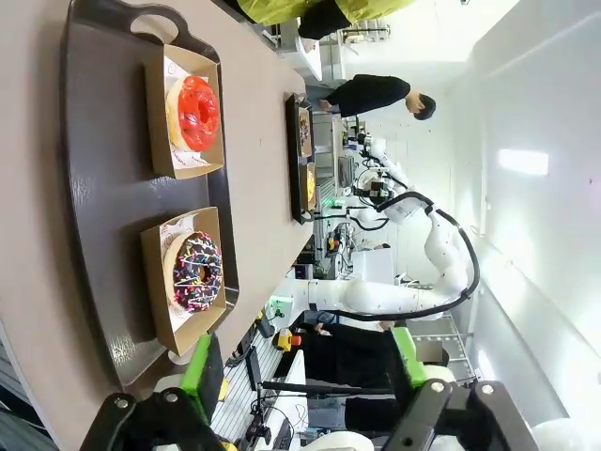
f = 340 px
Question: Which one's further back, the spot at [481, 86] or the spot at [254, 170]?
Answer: spot at [481, 86]

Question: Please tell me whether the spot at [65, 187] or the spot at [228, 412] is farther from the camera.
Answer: spot at [228, 412]

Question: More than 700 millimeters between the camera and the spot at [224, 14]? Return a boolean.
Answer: false

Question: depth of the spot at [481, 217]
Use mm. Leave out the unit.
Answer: 3942

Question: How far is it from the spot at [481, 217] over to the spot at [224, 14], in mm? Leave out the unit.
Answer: 4222

